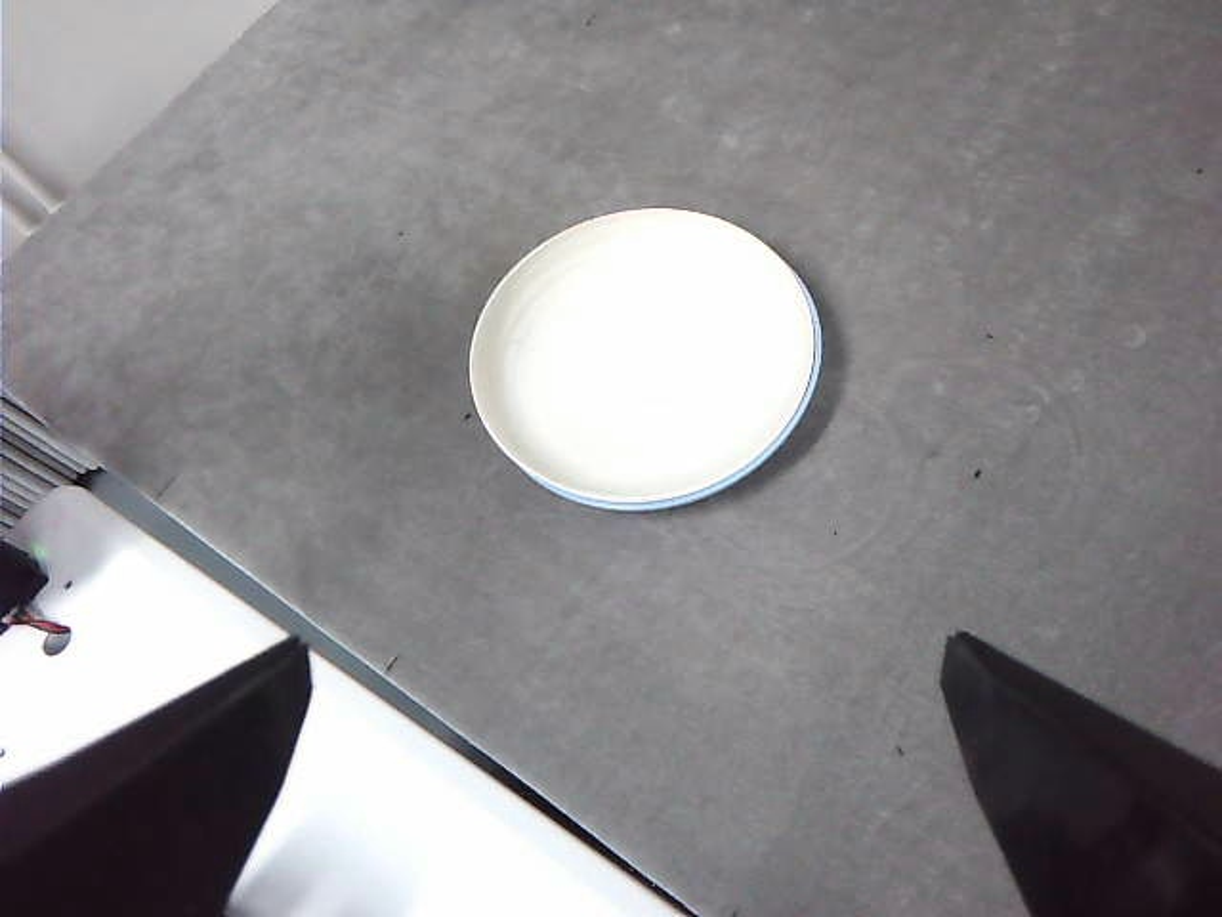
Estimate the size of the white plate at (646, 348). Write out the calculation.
Real span: about 19.6 cm
Edge pixels: (529, 473), (760, 242)
Span in pixels = sqrt((760 - 529)^2 + (473 - 242)^2) = 327 px
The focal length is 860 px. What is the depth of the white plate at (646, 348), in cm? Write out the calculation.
Depth = focal length * real span / span in pixels = 860 * 19.6 / 327 = 51.5 cm
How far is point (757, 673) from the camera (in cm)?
42.4
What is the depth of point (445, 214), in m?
0.62
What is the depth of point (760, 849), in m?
0.39
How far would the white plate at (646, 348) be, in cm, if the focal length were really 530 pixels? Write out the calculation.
Depth = focal length * real span / span in pixels = 530 * 19.6 / 327 = 31.8 cm
